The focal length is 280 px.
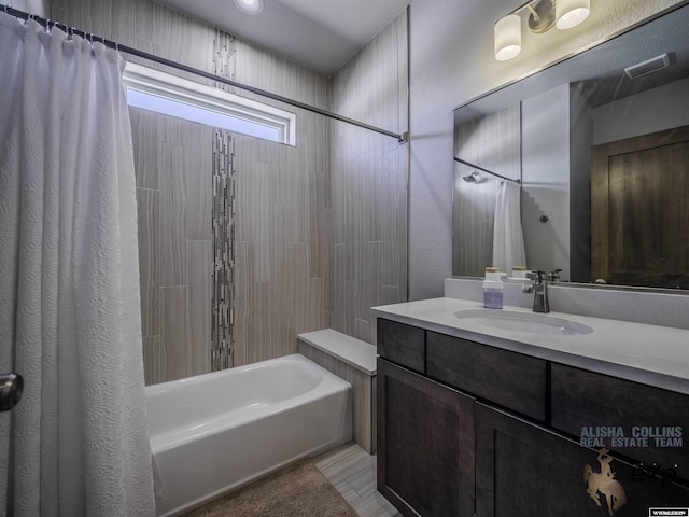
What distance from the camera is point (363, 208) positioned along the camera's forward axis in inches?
84.7

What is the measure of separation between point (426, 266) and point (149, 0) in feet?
7.77

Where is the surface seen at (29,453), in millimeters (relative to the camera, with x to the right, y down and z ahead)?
(-948, 589, 852)

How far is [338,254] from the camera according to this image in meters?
2.39

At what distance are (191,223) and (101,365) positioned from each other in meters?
1.11

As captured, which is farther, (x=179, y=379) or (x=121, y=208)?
(x=179, y=379)

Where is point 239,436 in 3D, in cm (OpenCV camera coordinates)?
(-51, 86, 136)

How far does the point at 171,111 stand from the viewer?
75.1 inches

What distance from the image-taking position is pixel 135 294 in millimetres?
1078

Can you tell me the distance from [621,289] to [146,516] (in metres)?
1.93

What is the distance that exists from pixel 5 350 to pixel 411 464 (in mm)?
1394

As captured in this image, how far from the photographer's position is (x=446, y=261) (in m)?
1.61

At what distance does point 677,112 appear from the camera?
90 centimetres

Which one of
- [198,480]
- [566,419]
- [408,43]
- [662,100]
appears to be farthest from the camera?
[408,43]

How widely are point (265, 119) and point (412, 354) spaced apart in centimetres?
209

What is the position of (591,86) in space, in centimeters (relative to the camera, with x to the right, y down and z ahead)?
(94, -65, 108)

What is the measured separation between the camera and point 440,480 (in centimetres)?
97

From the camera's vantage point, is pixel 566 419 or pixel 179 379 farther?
pixel 179 379

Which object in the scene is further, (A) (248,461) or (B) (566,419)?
(A) (248,461)

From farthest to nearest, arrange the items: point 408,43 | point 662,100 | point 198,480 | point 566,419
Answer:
point 408,43 > point 198,480 > point 662,100 > point 566,419

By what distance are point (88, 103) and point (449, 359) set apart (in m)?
1.56

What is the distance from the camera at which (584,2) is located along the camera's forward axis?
1.05 metres

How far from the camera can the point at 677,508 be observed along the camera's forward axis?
54cm
